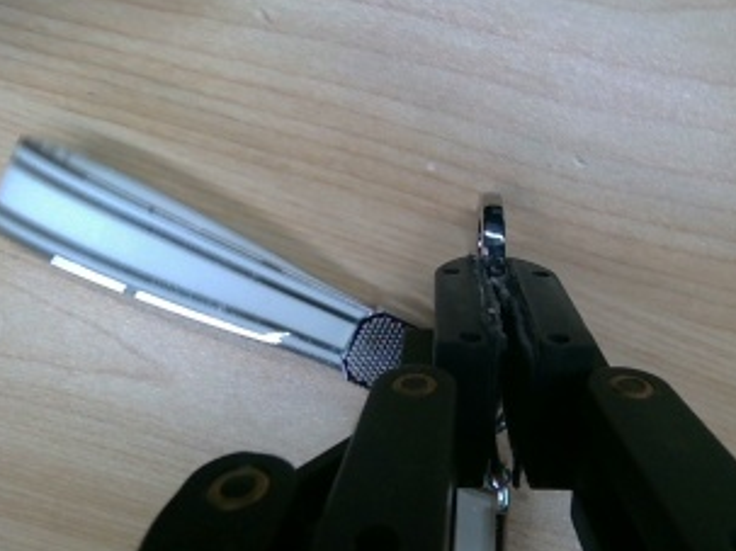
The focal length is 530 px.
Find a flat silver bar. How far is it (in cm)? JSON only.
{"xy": [176, 285], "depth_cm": 9.6}
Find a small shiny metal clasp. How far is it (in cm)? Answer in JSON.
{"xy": [491, 222], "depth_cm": 10.9}
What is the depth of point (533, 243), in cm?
11.8
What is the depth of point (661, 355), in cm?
12.2
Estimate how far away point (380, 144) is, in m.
0.114
